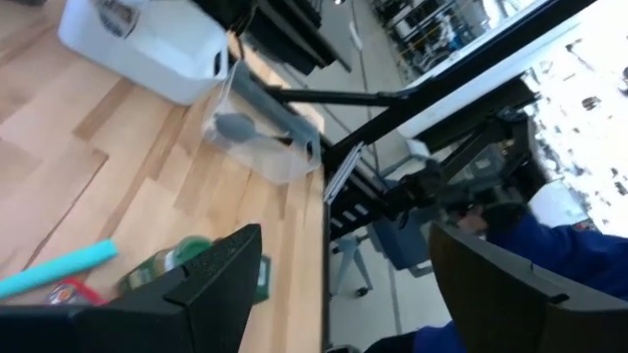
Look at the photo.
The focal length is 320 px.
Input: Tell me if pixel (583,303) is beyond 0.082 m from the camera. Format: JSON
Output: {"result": false}
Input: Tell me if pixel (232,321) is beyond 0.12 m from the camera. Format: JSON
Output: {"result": false}
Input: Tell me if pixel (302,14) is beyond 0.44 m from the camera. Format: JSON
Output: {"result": true}
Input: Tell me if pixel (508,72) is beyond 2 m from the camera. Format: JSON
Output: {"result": true}
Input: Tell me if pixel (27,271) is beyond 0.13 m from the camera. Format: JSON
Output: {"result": true}
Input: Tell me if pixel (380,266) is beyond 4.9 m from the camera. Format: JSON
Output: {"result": false}
